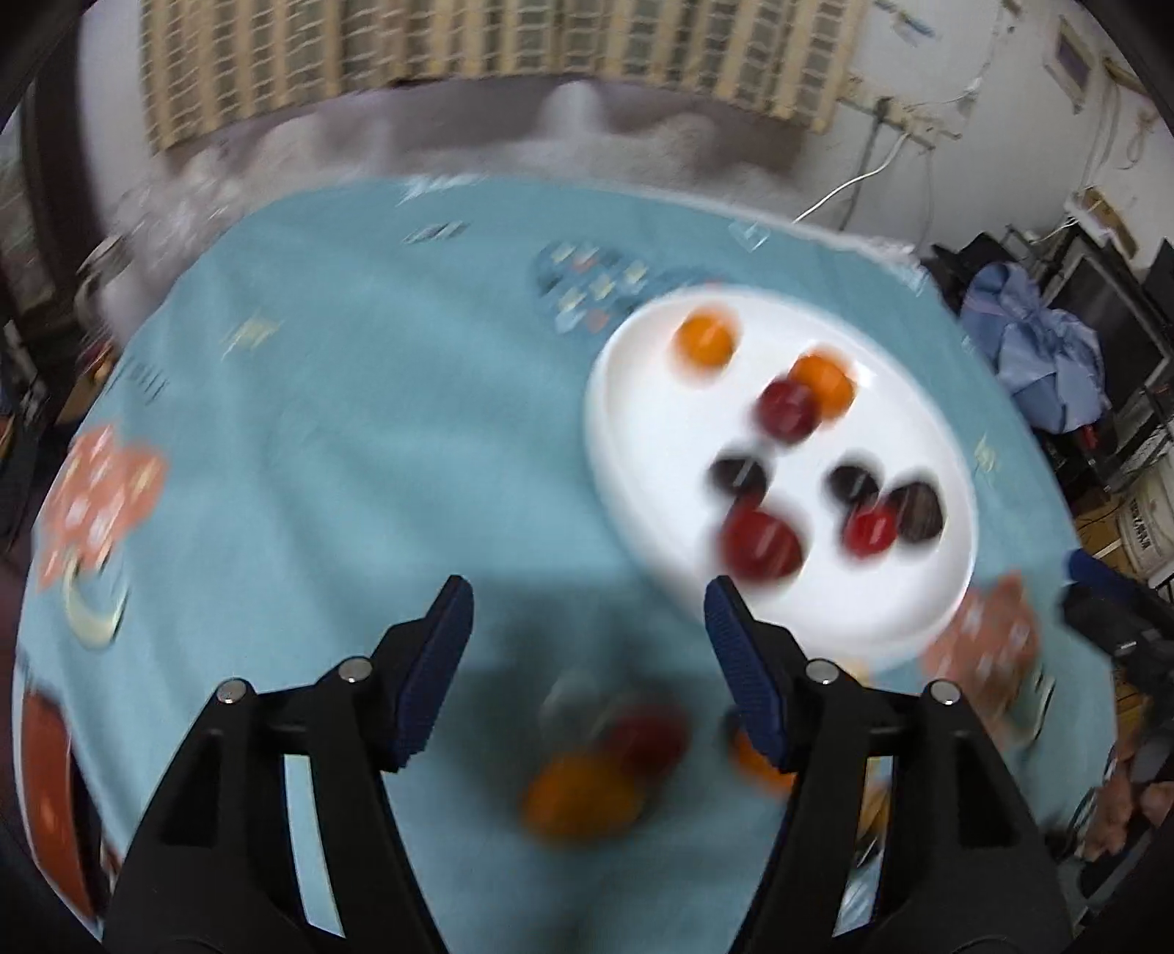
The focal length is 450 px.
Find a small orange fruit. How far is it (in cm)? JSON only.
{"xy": [706, 339], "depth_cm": 26.0}
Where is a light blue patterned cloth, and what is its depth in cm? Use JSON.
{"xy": [365, 415], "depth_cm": 23.0}
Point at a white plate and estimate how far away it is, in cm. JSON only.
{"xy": [658, 422], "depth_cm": 24.8}
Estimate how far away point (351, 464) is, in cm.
21.2
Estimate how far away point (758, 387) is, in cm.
27.7
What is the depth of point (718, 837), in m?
0.14
